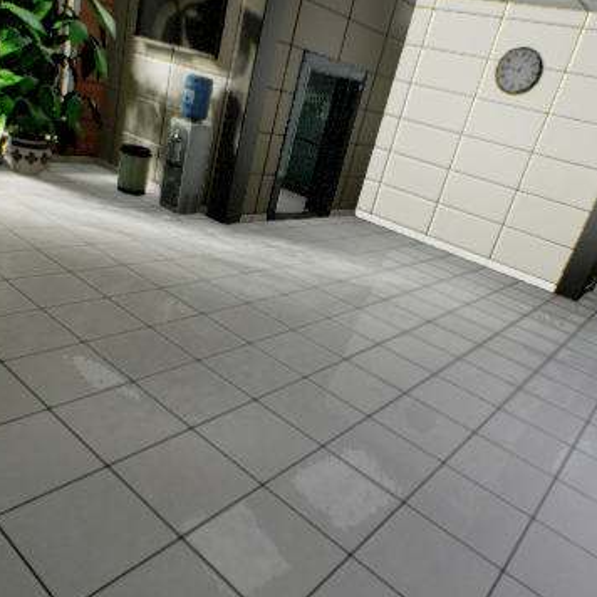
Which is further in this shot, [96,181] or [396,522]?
[96,181]

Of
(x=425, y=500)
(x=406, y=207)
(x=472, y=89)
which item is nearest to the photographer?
(x=425, y=500)

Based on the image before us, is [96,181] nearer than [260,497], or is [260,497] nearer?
[260,497]

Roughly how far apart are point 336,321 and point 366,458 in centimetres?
180

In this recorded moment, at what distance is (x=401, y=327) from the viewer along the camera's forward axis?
4785 mm

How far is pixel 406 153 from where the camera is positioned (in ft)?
27.1

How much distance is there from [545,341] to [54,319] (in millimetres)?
4502

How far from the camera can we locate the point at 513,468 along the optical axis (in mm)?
3164

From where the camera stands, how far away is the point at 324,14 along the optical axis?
6.43 meters

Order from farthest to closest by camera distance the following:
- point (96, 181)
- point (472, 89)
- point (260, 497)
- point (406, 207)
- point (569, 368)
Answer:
point (406, 207), point (472, 89), point (96, 181), point (569, 368), point (260, 497)

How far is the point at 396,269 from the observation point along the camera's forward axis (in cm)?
653

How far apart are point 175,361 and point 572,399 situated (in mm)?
3081

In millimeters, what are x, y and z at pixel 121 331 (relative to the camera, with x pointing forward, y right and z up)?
(3485, -1171, -219)

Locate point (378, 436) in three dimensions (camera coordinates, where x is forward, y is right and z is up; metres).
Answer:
(3.11, 0.45, -0.80)

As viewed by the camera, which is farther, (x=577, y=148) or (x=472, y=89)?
(x=472, y=89)

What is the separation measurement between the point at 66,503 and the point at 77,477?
0.52 feet

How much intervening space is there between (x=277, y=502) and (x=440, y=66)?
281 inches

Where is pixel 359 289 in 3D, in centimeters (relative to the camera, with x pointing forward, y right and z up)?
(548, 61, 9)

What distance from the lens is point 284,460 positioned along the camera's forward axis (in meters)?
2.70

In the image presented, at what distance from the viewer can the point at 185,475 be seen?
2419 mm

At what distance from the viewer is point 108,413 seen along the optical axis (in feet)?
8.80

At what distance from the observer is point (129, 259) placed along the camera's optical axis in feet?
15.4

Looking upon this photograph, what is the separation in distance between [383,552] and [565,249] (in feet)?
19.8
